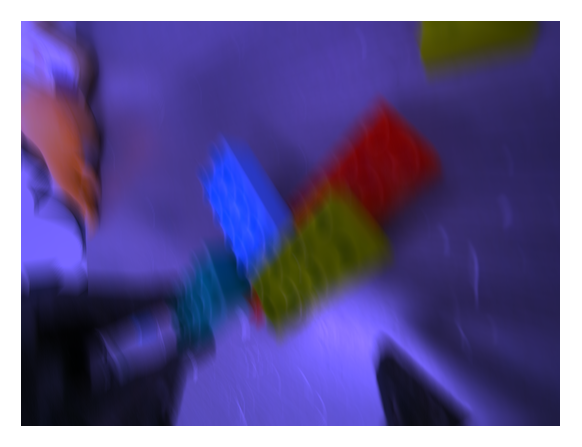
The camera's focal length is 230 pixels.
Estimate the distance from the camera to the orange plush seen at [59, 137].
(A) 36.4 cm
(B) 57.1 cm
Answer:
(A) 36.4 cm
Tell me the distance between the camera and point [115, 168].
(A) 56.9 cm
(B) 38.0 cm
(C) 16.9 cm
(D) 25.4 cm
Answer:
(B) 38.0 cm
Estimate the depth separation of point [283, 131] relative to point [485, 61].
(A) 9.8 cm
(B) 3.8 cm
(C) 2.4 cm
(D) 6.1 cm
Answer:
(D) 6.1 cm
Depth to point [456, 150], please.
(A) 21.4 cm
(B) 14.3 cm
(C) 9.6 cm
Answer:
(C) 9.6 cm
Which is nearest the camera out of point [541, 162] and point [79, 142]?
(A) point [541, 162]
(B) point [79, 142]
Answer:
(A) point [541, 162]
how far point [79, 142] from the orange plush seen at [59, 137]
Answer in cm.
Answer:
2.5 cm
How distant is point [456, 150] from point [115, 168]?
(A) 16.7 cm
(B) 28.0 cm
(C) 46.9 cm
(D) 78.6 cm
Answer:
(C) 46.9 cm
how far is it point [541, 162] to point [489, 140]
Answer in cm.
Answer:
1.7 cm
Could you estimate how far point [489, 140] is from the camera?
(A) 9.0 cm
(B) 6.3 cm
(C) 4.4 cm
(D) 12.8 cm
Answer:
(A) 9.0 cm
